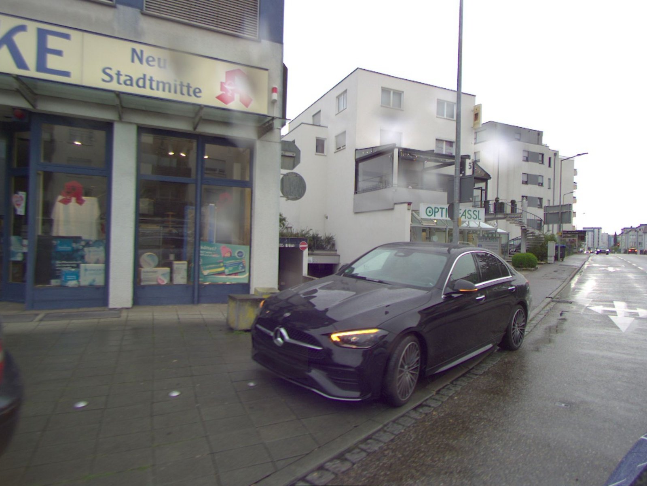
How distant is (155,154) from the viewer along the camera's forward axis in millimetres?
9388

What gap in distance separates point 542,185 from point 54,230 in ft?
185

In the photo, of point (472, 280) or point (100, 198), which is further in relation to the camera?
point (100, 198)

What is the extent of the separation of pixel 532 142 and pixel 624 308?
48398 millimetres

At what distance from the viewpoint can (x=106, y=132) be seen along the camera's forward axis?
684 cm

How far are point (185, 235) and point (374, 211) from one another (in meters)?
19.0

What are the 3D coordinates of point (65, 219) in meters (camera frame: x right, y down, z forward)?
(-4.56, -0.40, 7.20)

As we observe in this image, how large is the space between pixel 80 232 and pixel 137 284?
1.34 metres

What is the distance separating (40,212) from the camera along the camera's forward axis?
691cm

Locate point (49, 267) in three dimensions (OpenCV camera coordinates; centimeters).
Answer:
(-456, 39, 680)

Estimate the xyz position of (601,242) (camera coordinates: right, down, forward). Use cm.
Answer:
(4997, -16, 7092)

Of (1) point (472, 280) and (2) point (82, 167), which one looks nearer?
(1) point (472, 280)

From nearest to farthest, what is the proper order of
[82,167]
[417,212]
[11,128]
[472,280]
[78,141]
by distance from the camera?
[472,280], [82,167], [11,128], [78,141], [417,212]

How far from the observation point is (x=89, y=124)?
22.2ft

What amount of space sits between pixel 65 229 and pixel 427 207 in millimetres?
18843

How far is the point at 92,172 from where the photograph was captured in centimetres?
677

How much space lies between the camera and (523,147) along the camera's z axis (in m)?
50.6

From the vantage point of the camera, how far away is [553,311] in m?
8.77

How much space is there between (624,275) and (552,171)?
40.8 meters

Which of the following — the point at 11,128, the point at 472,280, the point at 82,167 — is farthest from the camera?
the point at 11,128

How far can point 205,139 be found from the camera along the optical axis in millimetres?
7506

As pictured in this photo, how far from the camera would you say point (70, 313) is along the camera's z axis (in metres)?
6.38

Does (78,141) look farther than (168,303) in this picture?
Yes
